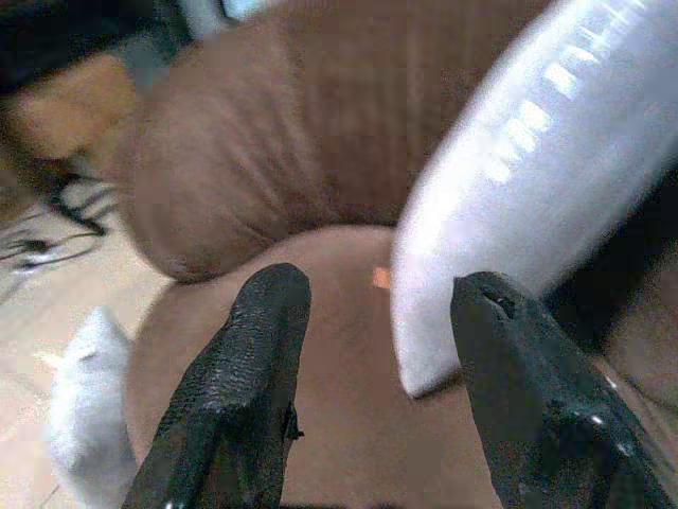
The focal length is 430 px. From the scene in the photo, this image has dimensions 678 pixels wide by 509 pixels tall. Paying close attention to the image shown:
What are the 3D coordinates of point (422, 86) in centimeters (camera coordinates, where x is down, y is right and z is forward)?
(-23.2, 11.0, 59.0)

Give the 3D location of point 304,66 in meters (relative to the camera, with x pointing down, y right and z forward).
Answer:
(-0.281, -0.056, 0.639)

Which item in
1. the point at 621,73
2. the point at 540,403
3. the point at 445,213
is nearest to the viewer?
the point at 540,403

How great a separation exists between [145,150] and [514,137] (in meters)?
0.510

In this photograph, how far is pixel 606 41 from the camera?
0.279 m

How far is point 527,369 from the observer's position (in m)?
0.067

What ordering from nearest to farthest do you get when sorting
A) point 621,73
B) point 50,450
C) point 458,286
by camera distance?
1. point 458,286
2. point 621,73
3. point 50,450

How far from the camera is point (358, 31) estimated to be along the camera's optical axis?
60.8 cm

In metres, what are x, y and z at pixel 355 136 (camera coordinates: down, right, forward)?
(-0.179, 0.020, 0.650)

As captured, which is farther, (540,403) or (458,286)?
(458,286)

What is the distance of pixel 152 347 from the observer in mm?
630

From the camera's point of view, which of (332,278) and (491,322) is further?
(332,278)

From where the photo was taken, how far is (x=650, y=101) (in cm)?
28.3

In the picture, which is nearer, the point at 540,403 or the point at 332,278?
the point at 540,403

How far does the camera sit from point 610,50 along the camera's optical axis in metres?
0.279

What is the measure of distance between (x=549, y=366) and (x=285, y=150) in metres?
0.651

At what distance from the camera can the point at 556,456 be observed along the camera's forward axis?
61mm

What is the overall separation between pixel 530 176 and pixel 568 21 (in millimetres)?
108

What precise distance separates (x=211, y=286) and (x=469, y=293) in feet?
2.141

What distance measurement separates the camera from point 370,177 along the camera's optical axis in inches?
26.51

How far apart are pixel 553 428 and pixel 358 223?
0.688 metres

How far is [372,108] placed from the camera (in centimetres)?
62.6

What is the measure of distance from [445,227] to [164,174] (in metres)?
0.436
